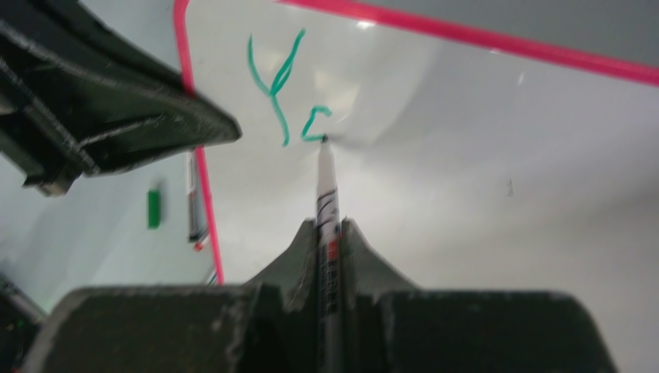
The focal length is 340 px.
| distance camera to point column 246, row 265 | 295 mm |
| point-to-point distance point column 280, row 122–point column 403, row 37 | 83 mm |
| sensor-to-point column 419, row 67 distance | 160 mm |
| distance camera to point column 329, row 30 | 161 mm |
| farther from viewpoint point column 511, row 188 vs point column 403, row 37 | point column 511, row 188 |
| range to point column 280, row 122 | 198 mm |
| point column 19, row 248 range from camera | 386 mm |
